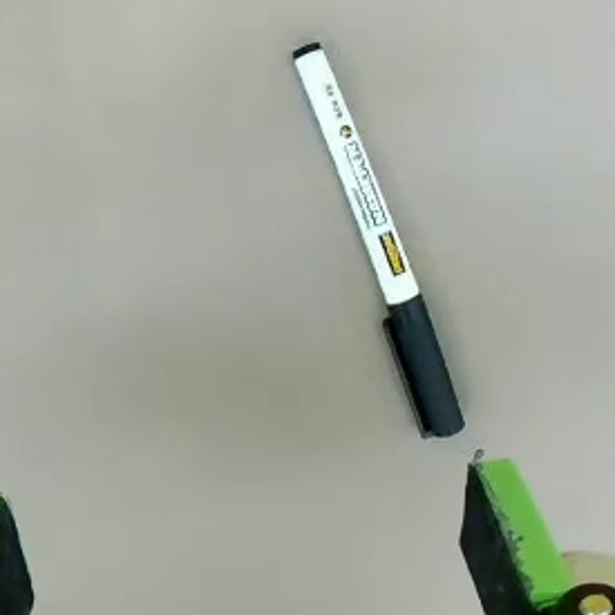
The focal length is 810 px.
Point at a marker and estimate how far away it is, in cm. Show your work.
Pixel: (410, 325)
Opposite edges: (313, 46), (445, 435)
Size in pixels = √((445 - 313)² + (435 - 46)²) = 411 px
Actual size ≈ 14.3 cm
Depth = focal length × actual size / size in pixels = 810 × 14.3 / 411 = 28.2 cm
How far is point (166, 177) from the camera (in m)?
0.282
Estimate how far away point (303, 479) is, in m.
0.297
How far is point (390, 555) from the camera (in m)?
0.298
